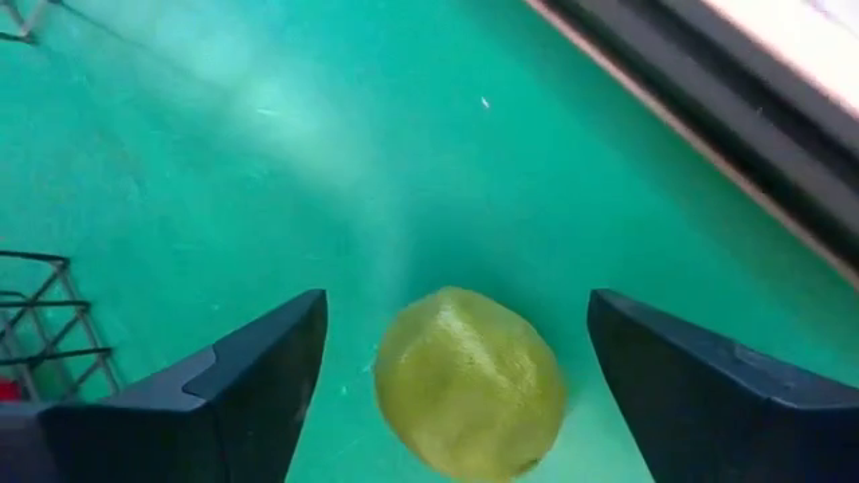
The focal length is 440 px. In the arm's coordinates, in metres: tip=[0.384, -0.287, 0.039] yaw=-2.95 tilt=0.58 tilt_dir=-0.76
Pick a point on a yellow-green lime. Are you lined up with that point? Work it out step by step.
Yellow-green lime: pixel (470, 383)
Going straight down, the gripper lands at: (479, 314)
Error right in the picture ≈ -0.002 m
Error up in the picture ≈ -0.016 m
Picture right, in the arm's axes = (cos(yaw), sin(yaw)) = (cos(-2.95), sin(-2.95)) = (-0.982, -0.190)
Picture up, in the arm's axes = (-sin(yaw), cos(yaw)) = (0.190, -0.982)
Move = error right × picture right + error up × picture up = -0.002 × (-0.982, -0.190) + (-0.016) × (0.190, -0.982) = (-0.001, 0.016) m
Goal = tip + move = (0.384, -0.287) + (-0.001, 0.016) = (0.383, -0.271) m
Length of the move = √((-0.001)² + 0.016²) = 0.016 m
Lined up (within 0.02 m)? 0.016 < 0.02, so yes
